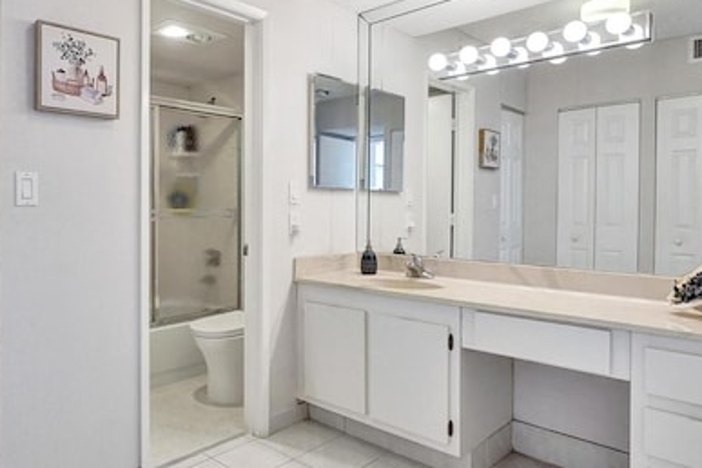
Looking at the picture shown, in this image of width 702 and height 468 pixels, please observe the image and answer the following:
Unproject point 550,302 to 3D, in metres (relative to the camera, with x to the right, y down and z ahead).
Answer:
(0.75, 0.25, 2.18)

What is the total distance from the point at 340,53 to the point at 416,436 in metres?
2.02

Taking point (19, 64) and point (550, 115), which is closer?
point (19, 64)

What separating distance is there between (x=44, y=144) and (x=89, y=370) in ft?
2.80

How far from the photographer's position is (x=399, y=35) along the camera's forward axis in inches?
117

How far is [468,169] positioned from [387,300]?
0.87 m

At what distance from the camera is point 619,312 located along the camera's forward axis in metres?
2.00

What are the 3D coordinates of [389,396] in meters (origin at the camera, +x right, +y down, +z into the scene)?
(0.15, 0.72, 2.41)

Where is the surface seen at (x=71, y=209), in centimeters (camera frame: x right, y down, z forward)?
(-102, -9, 173)

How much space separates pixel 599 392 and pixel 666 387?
664 millimetres

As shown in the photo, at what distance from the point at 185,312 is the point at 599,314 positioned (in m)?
2.77

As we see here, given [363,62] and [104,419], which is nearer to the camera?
[104,419]

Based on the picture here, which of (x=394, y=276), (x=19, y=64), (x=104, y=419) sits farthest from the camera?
(x=394, y=276)

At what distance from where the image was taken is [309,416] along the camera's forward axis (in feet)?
9.40

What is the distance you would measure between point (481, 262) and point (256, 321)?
1164 mm

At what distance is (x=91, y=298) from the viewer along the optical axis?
1.81 meters

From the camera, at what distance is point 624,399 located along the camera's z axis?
2413 millimetres

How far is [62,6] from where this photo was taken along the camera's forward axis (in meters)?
1.65

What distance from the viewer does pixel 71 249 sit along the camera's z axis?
68.3 inches

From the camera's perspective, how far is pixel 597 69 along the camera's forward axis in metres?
2.40

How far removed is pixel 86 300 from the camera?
1.79m

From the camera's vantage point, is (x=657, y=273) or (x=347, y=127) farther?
(x=347, y=127)

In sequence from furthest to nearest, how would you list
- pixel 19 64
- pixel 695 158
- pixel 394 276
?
pixel 394 276
pixel 695 158
pixel 19 64
